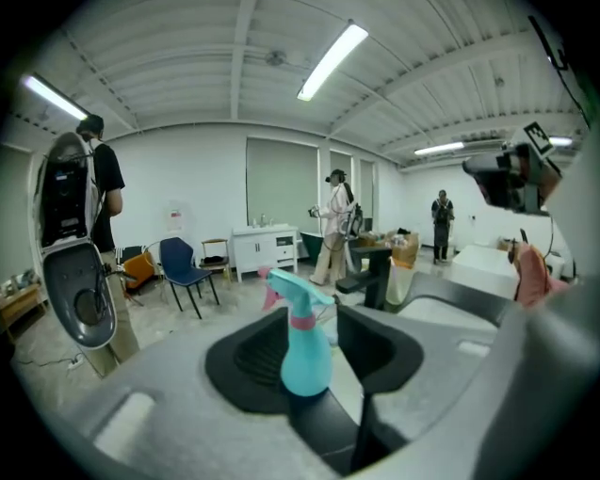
camera depth of pixel (237,143) (m): 2.1
nearer of pixel (285,135) and pixel (316,111): pixel (316,111)
pixel (321,128) distance to camera (m): 2.4
nearer item, pixel (419,134) vs pixel (358,157): pixel (419,134)
pixel (321,128) to pixel (237,143) dist (m): 1.6
viewer distance to pixel (223,177) (m): 2.1
